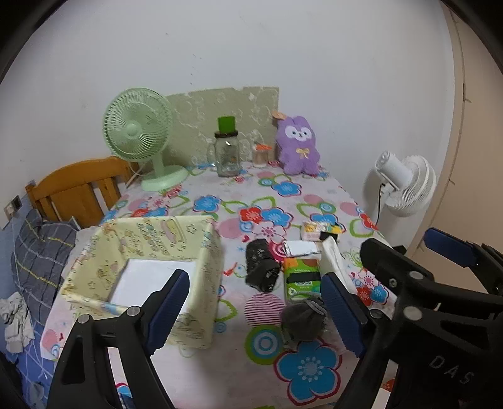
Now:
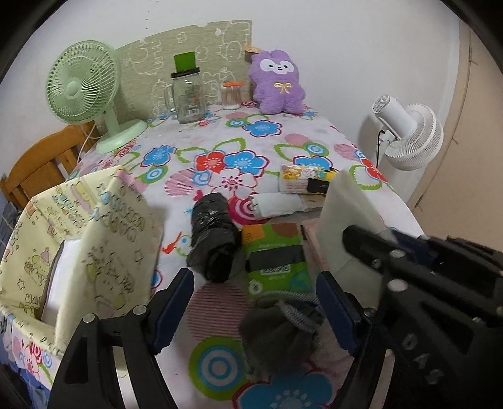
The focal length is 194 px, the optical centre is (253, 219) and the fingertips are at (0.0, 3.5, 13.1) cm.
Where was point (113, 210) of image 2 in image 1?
[211, 243]
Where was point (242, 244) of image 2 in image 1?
[285, 269]
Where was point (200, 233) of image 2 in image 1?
[256, 262]
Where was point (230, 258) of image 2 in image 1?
[276, 277]
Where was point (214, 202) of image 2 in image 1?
[262, 245]
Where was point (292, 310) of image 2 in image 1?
[312, 302]
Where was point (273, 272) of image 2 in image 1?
[302, 284]
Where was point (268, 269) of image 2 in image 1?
[299, 282]
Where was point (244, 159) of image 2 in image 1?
[275, 214]
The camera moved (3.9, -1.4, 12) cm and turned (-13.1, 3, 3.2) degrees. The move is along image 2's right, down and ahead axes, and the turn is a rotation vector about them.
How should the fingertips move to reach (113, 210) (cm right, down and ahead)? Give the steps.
Same point in image 1: (211, 243)
Lens distortion: too large to triangulate
Depth ≈ 11.5 cm
Right of the camera ≈ -10.3 cm
Down from the camera ≈ -0.7 cm
Offset = (right, down, depth) − fingertips = (-10.3, -0.7, 11.5) − (0.0, 3.5, 13.1) = (-10.3, -4.2, -1.6) cm
Would the fingertips close on that exact spot? no
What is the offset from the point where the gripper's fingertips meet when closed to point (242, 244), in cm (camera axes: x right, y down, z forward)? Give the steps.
Same point in image 1: (285, 269)
Lens distortion: too large to triangulate
Depth ≈ 17.7 cm
Right of the camera = (x − centre x) × depth ÷ focal length = (242 − 253) × 17.7 ÷ 194 = -1.0 cm
Down from the camera = (y − centre y) × depth ÷ focal length = (244 − 219) × 17.7 ÷ 194 = 2.3 cm
Offset = (right, down, depth) − fingertips = (-1.0, 2.3, 17.7) − (0.0, 3.5, 13.1) = (-1.0, -1.2, 4.6) cm
Would the fingertips close on that exact spot? no
